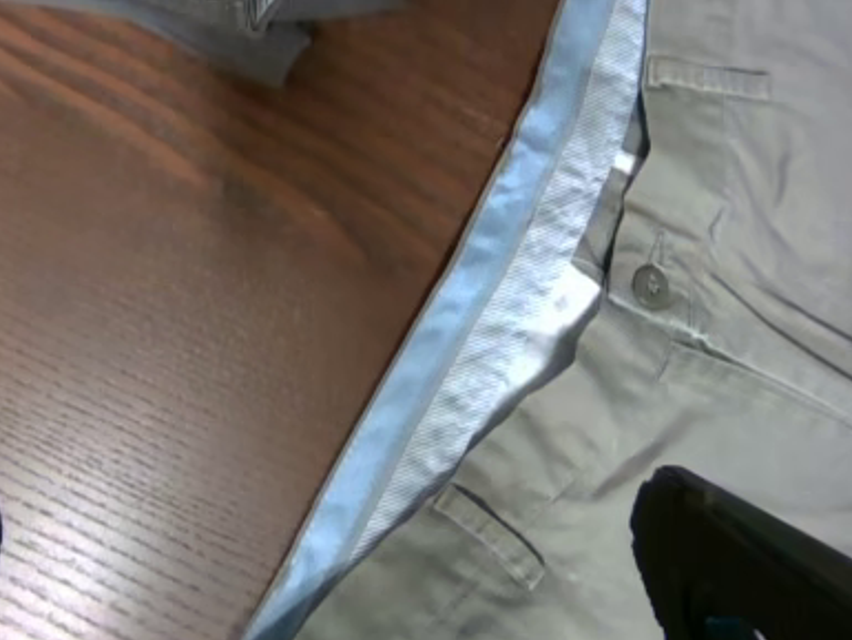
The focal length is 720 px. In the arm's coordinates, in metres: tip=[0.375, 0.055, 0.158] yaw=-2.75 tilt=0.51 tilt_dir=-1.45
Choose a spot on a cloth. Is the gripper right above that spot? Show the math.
Cloth: at (797, 364)
Going straight down, the gripper lands at: (247, 362)
Error right in the picture ≈ 0.223 m
Error up in the picture ≈ -0.002 m
Picture right, in the arm's axes = (cos(yaw), sin(yaw)) = (cos(-2.75), sin(-2.75)) = (-0.924, -0.382)
Picture up, in the arm's axes = (-sin(yaw), cos(yaw)) = (0.382, -0.924)
Move = error right · picture right + error up · picture up = 0.223 · (-0.924, -0.382) + (-0.002) · (0.382, -0.924) = (-0.207, -0.083) m
Goal = tip + move = (0.375, 0.055) + (-0.207, -0.083) = (0.168, -0.028) m
Distance to move = √((-0.207)² + (-0.083)²) = 0.223 m
Lined up (within 0.02 m)? 0.223 ≥ 0.02, so no
